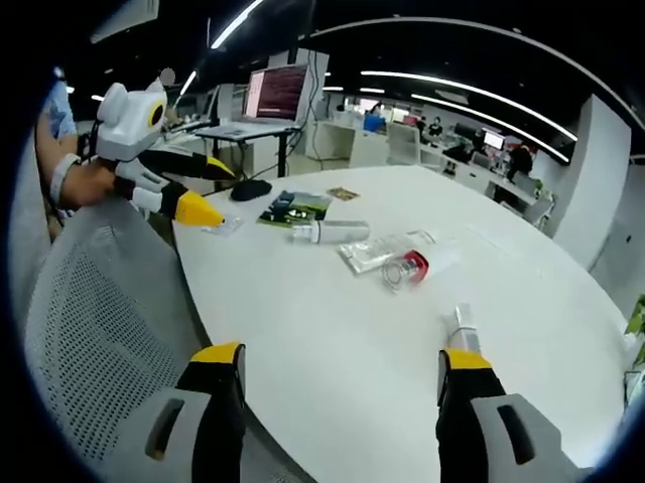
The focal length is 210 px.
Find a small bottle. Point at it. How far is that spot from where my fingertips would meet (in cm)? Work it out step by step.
Where the fingertips would meet: pixel (353, 339), depth ≈ 12.8 cm
Small bottle: pixel (318, 231), depth ≈ 31.5 cm
Ahead = object depth - fingertip depth = 31.5 - 12.8 = 18.7 cm
Right of the fingertips ≈ -3.6 cm
Down from the fingertips ≈ -8.6 cm
Distance = sqrt(ahead^2 + right^2 + down^2) = sqrt(18.7^2 + (-3.6)^2 + (-8.6)^2) = 20.9 cm
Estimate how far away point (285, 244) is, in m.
0.317
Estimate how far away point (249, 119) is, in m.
0.679
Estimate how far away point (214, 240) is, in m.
0.299
